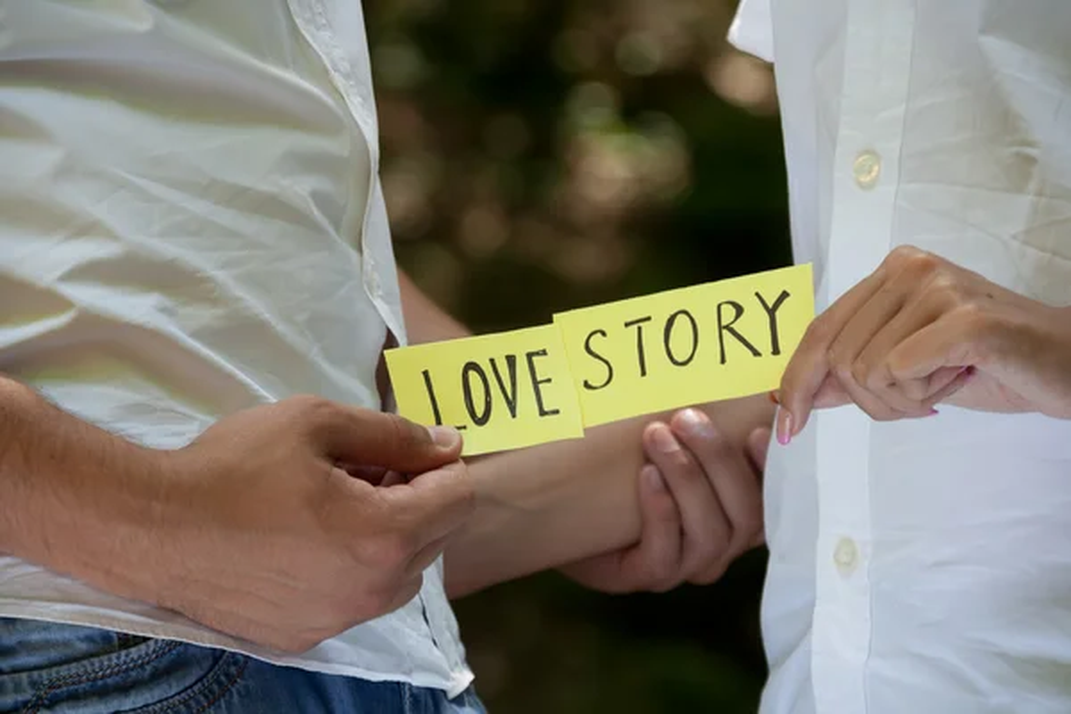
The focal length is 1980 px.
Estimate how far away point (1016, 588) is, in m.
0.728
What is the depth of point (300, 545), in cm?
64.4
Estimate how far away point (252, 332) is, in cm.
70.4
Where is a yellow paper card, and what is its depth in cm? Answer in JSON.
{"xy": [686, 343], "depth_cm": 69.2}
